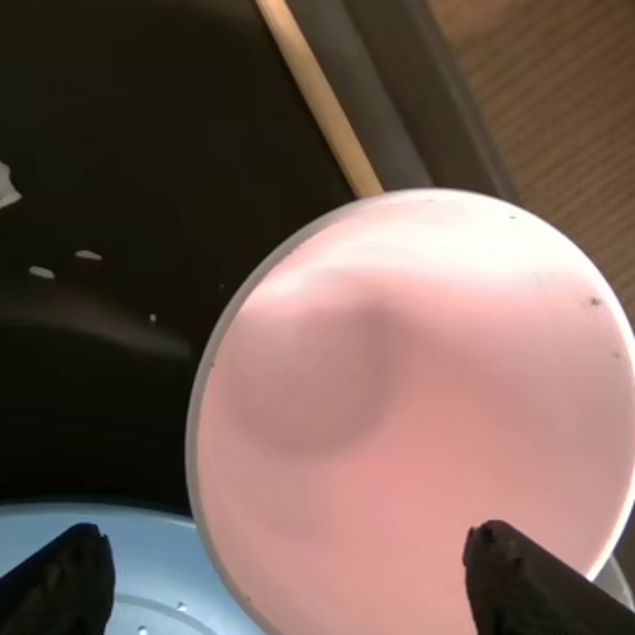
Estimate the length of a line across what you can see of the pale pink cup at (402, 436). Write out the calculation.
True size ~ 7.5 cm
Edge pixels: (222, 576), (604, 282)
Size in pixels = sqrt((604 - 222)**2 + (576 - 282)**2) = 482 px
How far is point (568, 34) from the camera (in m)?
0.185
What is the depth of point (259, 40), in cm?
16.4
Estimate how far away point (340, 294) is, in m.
0.164
